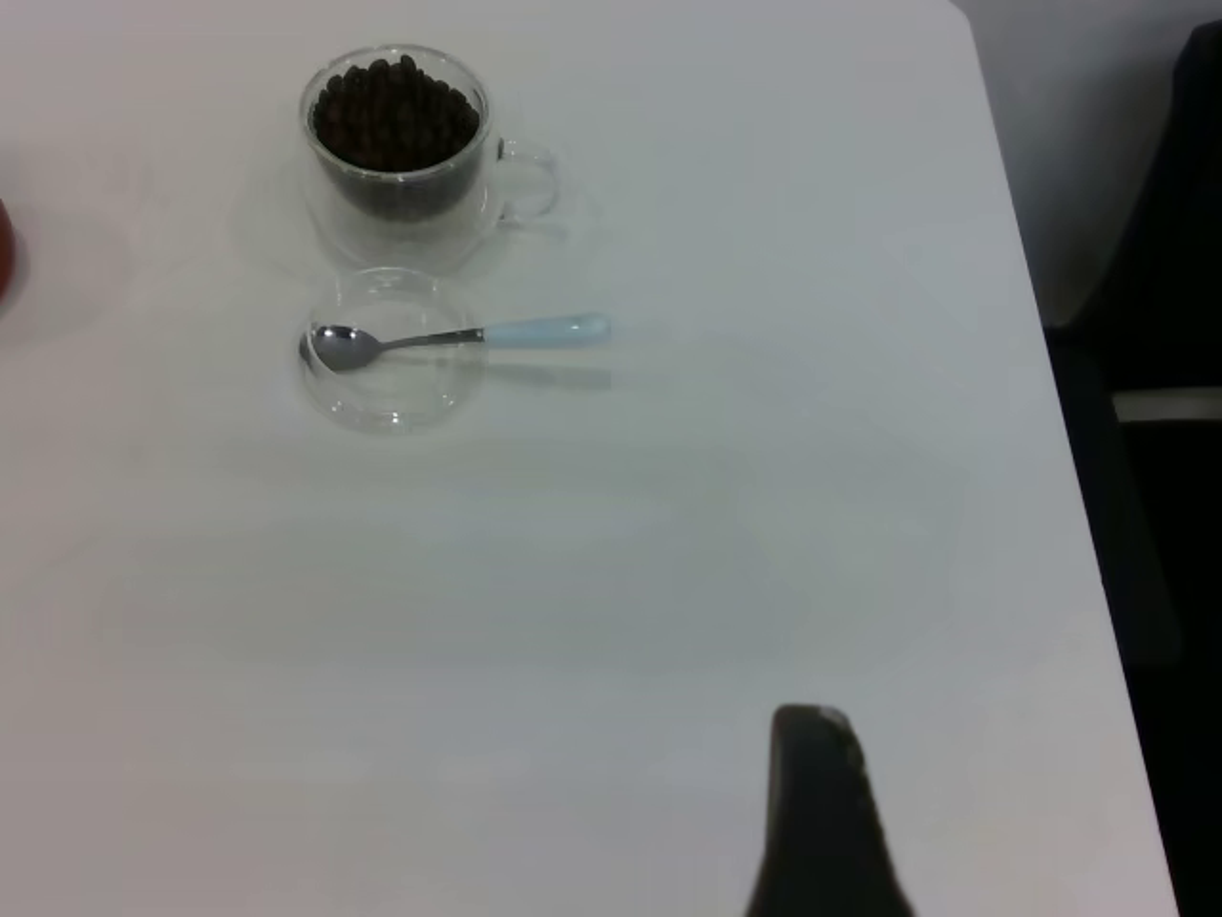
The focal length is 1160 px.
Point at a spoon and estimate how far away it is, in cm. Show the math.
Position in the image: (346, 348)
Opposite edges: (314, 349), (606, 336)
Size in the image = √((606 − 314)² + (349 − 336)²) = 292 px
Actual size ≈ 13.9 cm
Distance from the camera = focal length × actual size ÷ size in the image = 1160 × 13.9 ÷ 292 = 55.2 cm
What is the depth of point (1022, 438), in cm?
55.7
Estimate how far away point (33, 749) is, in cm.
45.3
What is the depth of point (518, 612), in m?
0.495
